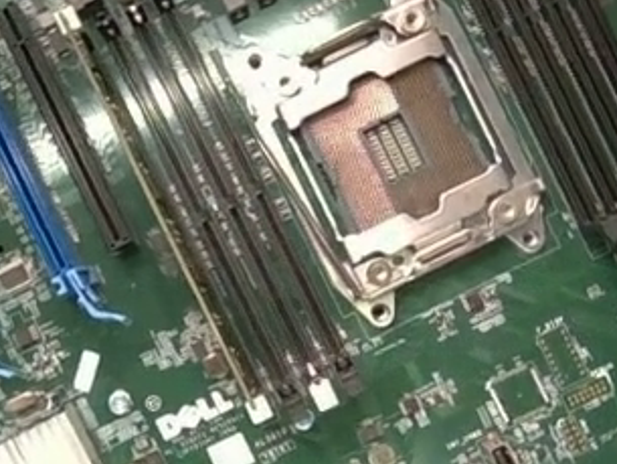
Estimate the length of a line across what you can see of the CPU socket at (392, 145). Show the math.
True size ≈ 8.4 cm
Edge pixels: (337, 35), (450, 261)
Size in the image = √((450 - 337)² + (261 - 35)²) = 253 px
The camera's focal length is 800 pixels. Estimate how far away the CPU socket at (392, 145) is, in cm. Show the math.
Depth = focal length · true size / size in the image = 800 · 8.4 / 253 = 26.6 cm
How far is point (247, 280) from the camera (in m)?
0.27
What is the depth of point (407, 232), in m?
0.26
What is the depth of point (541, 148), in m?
0.27
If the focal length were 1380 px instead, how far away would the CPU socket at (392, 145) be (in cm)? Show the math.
Depth = focal length · true size / size in the image = 1380 · 8.4 / 253 = 45.8 cm
